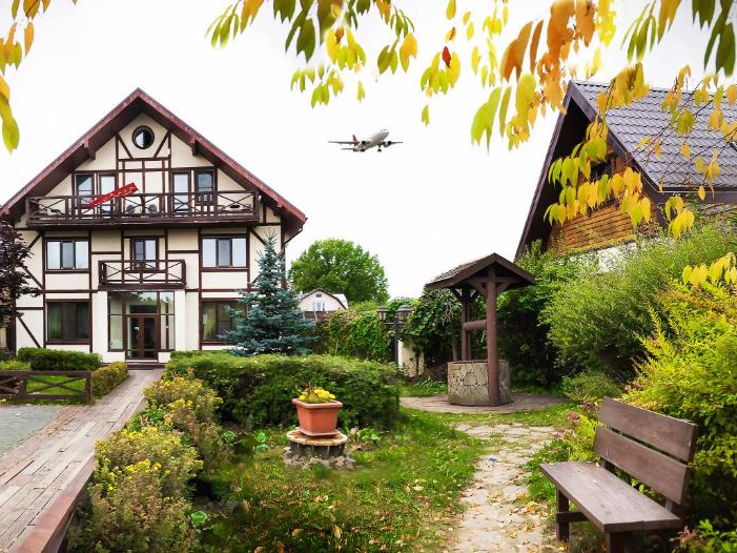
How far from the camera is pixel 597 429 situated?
17.5 ft

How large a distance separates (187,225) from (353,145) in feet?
34.3

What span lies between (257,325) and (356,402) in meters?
8.30

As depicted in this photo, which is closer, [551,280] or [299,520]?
[299,520]

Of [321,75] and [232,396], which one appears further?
[232,396]

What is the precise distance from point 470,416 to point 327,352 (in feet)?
33.0

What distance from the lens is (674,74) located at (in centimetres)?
416

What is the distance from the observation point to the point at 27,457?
770 cm

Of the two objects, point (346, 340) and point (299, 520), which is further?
point (346, 340)

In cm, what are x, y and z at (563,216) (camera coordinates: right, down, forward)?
(110, -35, 359)

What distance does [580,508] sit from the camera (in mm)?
4082

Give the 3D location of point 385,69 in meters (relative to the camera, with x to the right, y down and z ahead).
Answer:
(0.08, -1.01, 2.99)

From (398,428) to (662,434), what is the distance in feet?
21.8

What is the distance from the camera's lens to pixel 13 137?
2120 millimetres

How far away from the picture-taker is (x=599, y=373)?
1019cm

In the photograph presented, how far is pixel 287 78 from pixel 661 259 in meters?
8.40

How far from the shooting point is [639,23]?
254 centimetres

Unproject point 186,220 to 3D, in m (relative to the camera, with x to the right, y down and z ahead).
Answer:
(-6.59, -2.04, 21.29)

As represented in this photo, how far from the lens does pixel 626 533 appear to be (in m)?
4.07

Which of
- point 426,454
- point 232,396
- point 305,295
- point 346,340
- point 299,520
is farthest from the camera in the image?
point 305,295

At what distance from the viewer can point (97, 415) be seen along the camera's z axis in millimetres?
11193

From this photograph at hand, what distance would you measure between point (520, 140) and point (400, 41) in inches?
33.0

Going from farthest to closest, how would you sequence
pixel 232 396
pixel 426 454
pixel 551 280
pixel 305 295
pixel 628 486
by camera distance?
pixel 305 295
pixel 551 280
pixel 232 396
pixel 426 454
pixel 628 486
